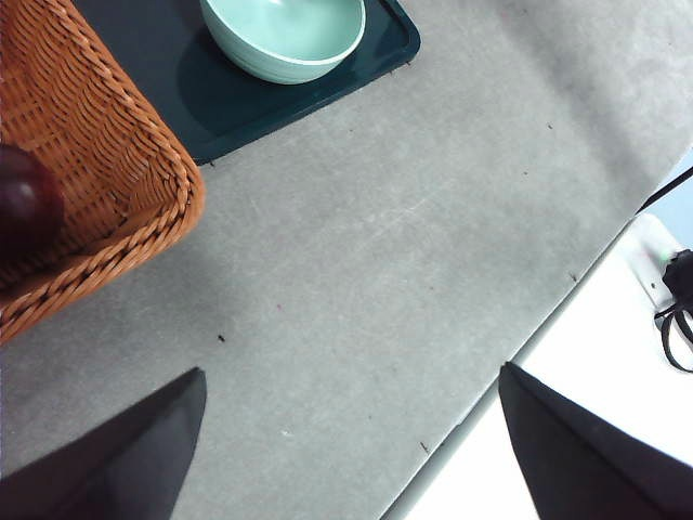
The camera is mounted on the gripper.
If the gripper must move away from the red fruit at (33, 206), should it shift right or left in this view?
right
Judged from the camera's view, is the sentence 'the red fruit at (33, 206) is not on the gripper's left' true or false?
false
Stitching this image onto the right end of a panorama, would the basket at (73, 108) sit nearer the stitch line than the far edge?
yes
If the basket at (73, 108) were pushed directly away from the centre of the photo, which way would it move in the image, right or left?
left
